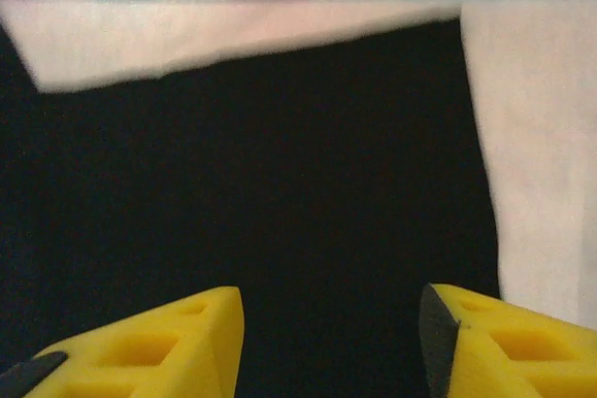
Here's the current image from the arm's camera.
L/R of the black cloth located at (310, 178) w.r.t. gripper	Left
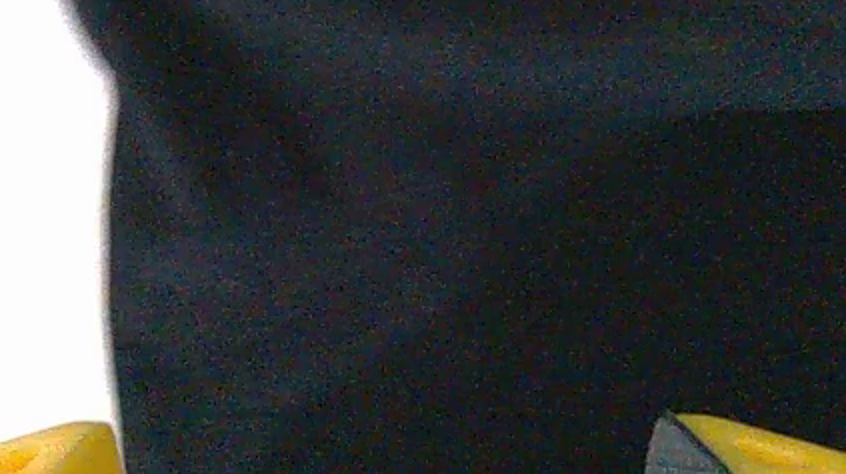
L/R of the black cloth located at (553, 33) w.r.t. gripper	Right
